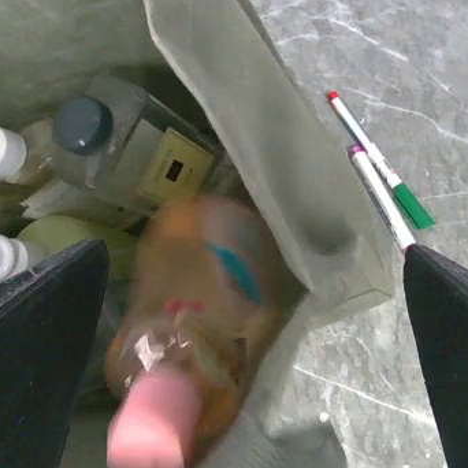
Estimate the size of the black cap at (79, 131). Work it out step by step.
True size: about 3.5 cm
Opposite edges: (70, 151), (96, 99)
Apparent size = sqrt((96 - 70)^2 + (151 - 99)^2) = 58 px
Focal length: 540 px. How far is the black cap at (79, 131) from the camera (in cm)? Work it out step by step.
Depth = focal length * true size / apparent size = 540 * 3.5 / 58 = 32.6 cm
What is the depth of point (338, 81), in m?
0.472
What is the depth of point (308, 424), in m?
0.418
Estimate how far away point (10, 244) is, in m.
0.339
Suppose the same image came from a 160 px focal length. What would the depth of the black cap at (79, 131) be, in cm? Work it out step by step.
Depth = focal length * true size / apparent size = 160 * 3.5 / 58 = 9.7 cm
